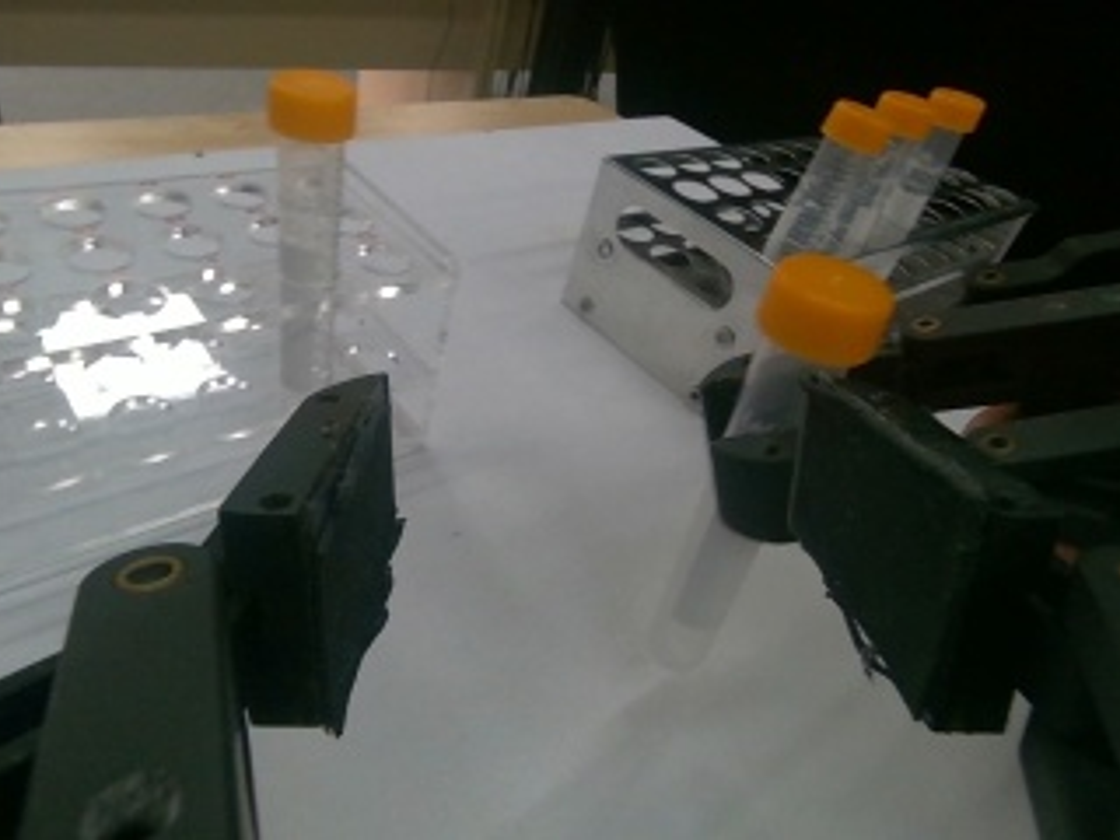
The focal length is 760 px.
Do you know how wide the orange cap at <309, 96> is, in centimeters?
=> ~2.0 cm
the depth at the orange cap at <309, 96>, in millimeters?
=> ~174 mm
